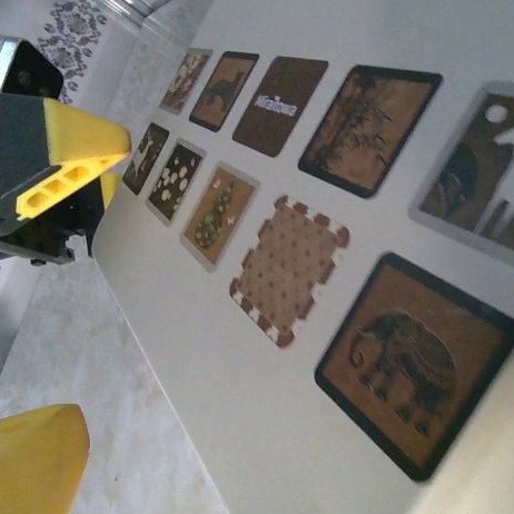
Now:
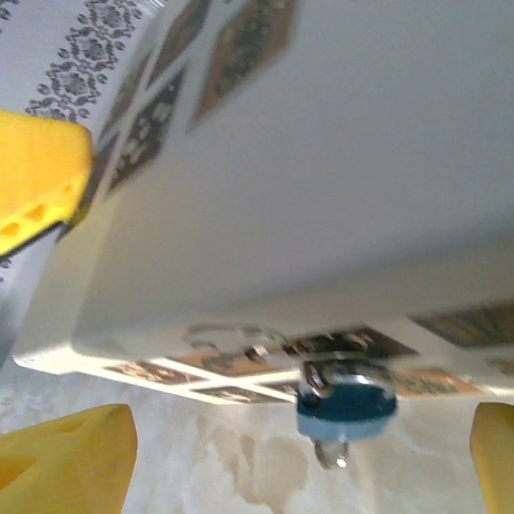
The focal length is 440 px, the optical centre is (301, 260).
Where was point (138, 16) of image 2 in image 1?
[103, 21]
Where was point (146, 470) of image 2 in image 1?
[167, 449]
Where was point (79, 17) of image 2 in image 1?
[46, 26]
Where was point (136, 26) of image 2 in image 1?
[102, 31]
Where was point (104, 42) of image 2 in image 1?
[72, 50]
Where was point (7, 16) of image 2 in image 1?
out of view
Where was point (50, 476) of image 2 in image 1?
on the gripper
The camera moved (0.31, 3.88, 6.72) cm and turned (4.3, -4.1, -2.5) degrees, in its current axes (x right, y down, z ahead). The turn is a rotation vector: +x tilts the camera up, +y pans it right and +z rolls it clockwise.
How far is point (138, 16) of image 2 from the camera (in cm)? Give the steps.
In image 1: (103, 21)
Lens distortion: small
Corrected for the turn = (103, 21) rotated by (-4.3, 4.1, 2.5) degrees = (155, 61)
Disparity in y = 61 - 16 = 45 px
Pixels from centre = 61 - 260 = -199 px
Depth = (focal length * move down - pixels from centre * move ahead) / disparity = (440 * 3.88 - (-199) * 6.72) / 45 = (1707.2 - (-1337.28)) / 45 = 3044.48 / 45 = 67.7 cm
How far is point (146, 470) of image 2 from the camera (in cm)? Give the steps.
In image 1: (167, 449)
Lens distortion: small
Corrected for the turn = (167, 449) rotated by (-4.3, 4.1, 2.5) degrees = (188, 480)
Disparity in x = 188 - 146 = 42 px
Pixels from centre = 188 - 301 = -113 px
Depth = (focal length * move right - pixels from centre * move ahead) / disparity = (440 * 0.31 - (-113) * 6.72) / 42 = (136.4 - (-759.36)) / 42 = 895.76 / 42 = 21.3 cm
